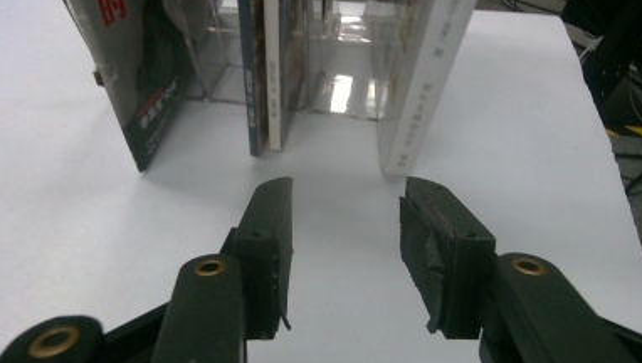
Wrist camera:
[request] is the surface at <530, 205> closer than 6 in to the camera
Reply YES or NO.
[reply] NO.
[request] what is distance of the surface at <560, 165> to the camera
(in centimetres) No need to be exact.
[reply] About 23 cm.
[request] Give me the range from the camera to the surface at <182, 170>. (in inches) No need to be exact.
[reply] About 10 in.
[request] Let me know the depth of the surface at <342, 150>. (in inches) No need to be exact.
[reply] About 10 in.
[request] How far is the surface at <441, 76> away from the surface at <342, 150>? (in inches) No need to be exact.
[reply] About 4 in.
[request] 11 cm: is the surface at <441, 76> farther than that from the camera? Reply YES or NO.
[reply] YES.
